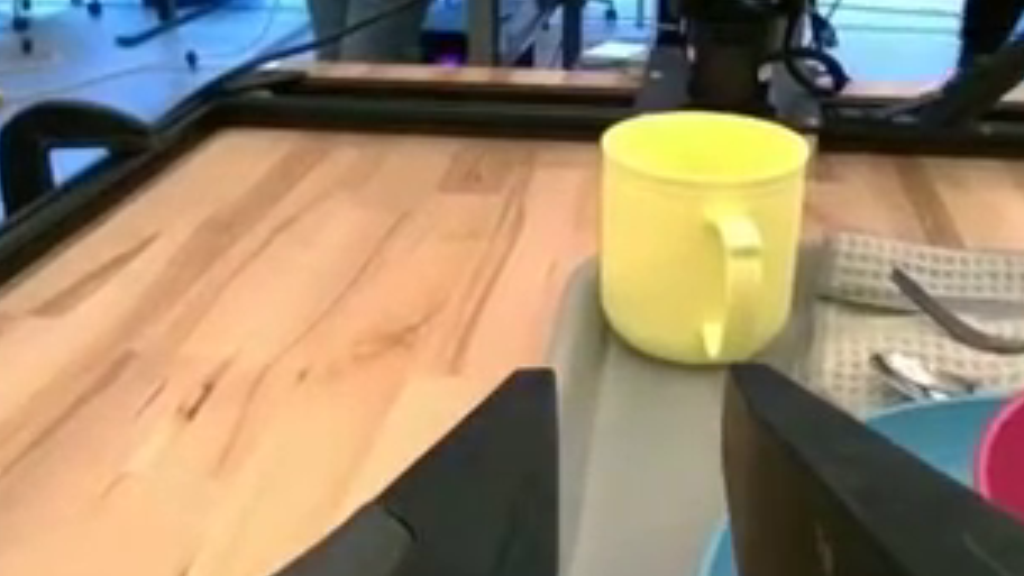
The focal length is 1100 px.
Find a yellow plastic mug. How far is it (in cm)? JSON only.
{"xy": [665, 213], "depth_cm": 42.7}
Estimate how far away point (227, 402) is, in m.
0.452
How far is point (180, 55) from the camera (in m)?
4.447
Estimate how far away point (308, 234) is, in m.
0.616
